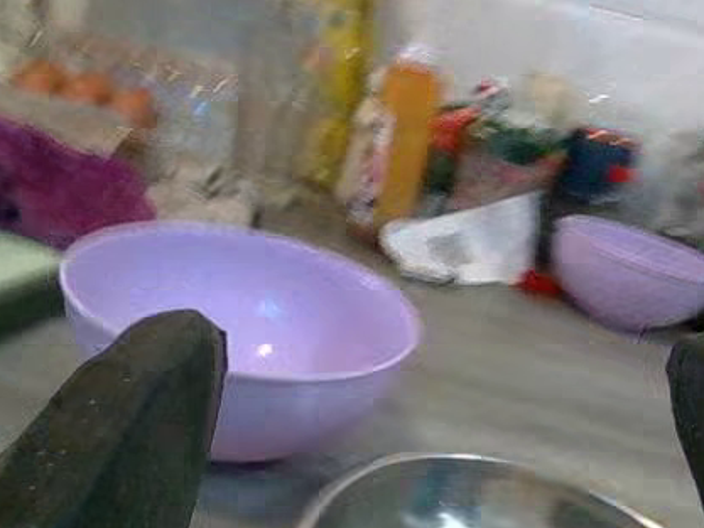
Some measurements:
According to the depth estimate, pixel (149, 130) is 69 cm from the camera.
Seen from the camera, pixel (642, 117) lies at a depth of 70 cm.
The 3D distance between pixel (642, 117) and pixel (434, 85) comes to 28 cm.
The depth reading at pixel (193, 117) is 69 cm.
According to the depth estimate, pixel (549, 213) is 63 cm from the camera.
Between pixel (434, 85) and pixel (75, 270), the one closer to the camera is pixel (75, 270).
